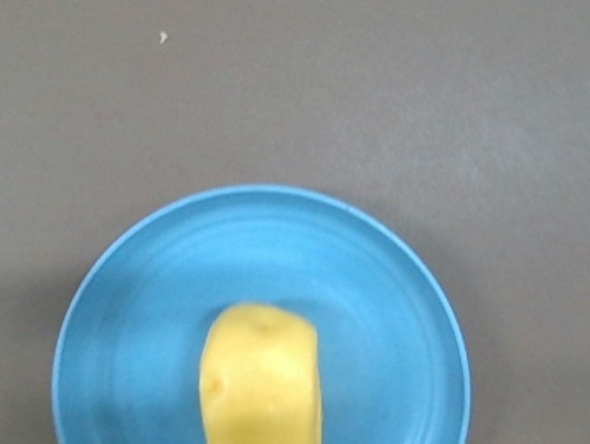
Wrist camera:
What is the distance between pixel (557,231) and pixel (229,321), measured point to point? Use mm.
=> It's about 166 millimeters.
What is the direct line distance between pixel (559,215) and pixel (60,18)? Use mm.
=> Estimated: 265 millimeters.
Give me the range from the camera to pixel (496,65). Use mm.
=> Depth: 314 millimeters.
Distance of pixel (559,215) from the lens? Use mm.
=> Estimated at 312 millimeters.
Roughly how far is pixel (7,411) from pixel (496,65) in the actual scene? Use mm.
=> It's about 303 millimeters.
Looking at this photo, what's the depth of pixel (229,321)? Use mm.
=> About 282 millimeters from the camera.
